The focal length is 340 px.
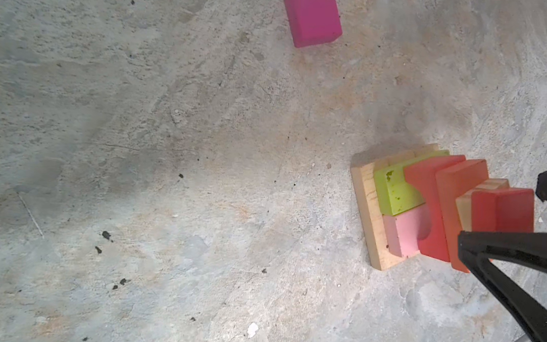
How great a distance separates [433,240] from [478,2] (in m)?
0.208

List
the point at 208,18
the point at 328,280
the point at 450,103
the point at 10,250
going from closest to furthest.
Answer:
the point at 10,250 < the point at 208,18 < the point at 328,280 < the point at 450,103

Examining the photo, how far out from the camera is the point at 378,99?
0.254 metres

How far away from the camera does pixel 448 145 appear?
27.4 cm

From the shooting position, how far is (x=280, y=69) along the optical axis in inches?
9.14

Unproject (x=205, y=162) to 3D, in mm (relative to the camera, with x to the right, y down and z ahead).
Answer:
(-40, -3, 218)

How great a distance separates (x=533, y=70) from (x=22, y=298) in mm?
428

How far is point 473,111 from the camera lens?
283 millimetres

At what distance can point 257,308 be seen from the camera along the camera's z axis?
226mm

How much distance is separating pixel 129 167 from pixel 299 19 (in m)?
0.131

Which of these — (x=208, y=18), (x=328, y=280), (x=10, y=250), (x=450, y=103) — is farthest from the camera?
(x=450, y=103)

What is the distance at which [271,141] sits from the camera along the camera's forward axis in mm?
230

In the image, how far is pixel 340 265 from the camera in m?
0.243

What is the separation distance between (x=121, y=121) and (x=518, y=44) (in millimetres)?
339

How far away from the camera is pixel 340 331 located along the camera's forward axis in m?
0.243

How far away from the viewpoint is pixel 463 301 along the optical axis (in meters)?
0.279

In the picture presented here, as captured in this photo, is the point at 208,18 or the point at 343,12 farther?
the point at 343,12

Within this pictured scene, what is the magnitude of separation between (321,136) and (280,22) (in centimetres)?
7.5

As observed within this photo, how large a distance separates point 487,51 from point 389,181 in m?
0.168

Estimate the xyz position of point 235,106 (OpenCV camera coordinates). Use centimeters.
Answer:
(-2.3, -3.6, 22.3)

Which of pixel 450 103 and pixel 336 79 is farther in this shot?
pixel 450 103

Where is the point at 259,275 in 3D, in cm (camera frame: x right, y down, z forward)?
(-0.8, 6.6, 22.6)

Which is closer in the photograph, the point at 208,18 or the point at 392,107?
the point at 208,18
